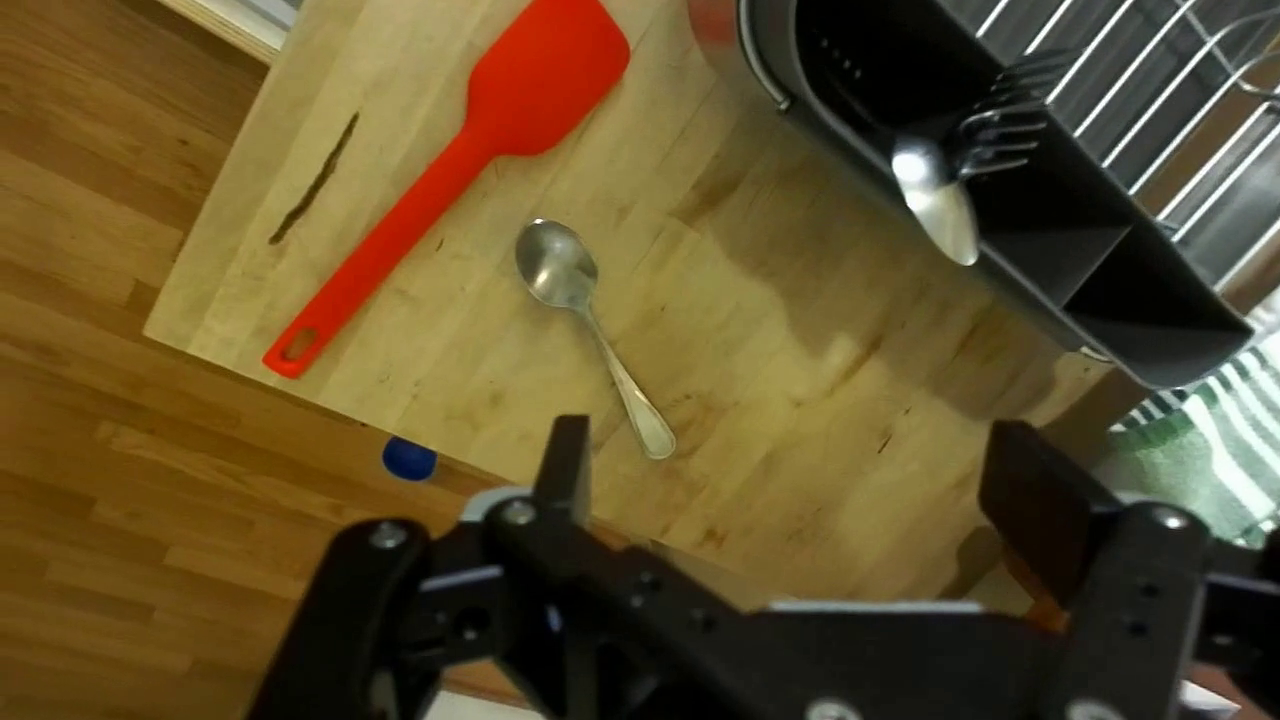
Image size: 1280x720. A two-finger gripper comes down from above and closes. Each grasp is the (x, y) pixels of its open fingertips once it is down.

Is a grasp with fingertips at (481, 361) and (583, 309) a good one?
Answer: No

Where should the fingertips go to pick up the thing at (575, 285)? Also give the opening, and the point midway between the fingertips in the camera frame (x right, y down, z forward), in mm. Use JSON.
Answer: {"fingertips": [[509, 301], [613, 244]], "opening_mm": 68, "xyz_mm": [-48, -51, 419]}

